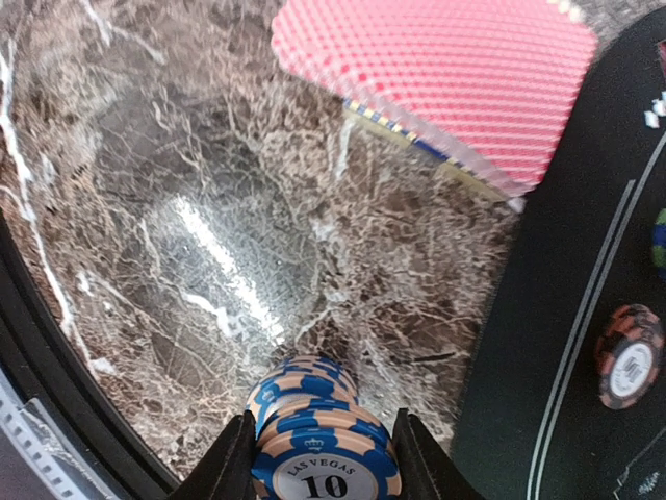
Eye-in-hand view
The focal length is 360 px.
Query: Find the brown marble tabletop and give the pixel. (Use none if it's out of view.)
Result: (208,240)
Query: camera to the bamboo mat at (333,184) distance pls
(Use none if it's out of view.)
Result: none
